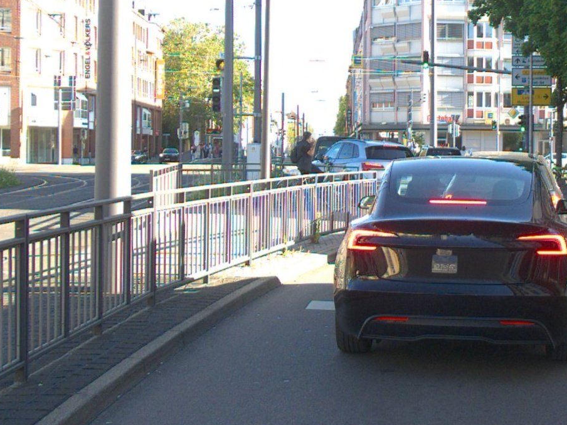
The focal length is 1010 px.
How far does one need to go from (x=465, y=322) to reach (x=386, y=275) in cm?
61

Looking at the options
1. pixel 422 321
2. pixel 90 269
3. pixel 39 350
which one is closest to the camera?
pixel 39 350

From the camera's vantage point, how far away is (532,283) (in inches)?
263

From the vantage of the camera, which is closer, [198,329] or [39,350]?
[39,350]

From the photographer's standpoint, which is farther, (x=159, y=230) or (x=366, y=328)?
(x=159, y=230)

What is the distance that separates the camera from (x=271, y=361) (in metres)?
7.32

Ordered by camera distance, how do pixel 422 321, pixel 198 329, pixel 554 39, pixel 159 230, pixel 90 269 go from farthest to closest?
pixel 554 39 → pixel 159 230 → pixel 198 329 → pixel 90 269 → pixel 422 321

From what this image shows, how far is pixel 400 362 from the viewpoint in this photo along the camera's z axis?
6.83 meters

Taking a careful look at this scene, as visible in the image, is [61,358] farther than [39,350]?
Yes

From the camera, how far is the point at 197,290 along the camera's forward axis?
9.99 metres

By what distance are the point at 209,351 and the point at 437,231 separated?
2.00 m

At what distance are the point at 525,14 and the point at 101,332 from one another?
28.1m

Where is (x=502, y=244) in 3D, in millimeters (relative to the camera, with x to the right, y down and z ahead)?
(1460, 205, 6696)

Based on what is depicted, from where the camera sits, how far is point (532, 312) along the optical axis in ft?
21.9

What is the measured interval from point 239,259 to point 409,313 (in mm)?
4932

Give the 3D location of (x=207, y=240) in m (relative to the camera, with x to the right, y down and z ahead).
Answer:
(-0.75, 0.26, 10.34)

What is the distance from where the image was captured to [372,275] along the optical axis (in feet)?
22.8

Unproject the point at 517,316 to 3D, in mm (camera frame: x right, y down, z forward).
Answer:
(1573, 669, 6733)

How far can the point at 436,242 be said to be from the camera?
22.5 feet

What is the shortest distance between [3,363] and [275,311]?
3330 millimetres

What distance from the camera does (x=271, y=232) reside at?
12.5 m

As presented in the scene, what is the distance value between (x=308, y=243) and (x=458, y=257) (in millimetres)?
7644

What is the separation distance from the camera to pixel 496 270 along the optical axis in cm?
673
